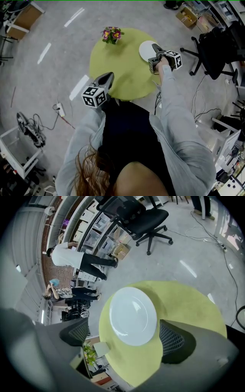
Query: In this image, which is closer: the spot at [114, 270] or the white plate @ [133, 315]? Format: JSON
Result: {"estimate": "white plate @ [133, 315]"}
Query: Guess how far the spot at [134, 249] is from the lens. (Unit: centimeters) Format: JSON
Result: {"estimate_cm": 100.3}
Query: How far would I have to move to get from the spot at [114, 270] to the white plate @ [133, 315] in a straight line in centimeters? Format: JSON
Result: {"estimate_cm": 140.7}
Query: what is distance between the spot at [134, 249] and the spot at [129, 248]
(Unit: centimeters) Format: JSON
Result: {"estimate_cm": 17.9}
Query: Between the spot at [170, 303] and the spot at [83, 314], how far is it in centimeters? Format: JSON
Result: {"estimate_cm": 318.6}
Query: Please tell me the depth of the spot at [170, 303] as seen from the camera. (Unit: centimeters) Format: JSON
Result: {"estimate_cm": 8.7}
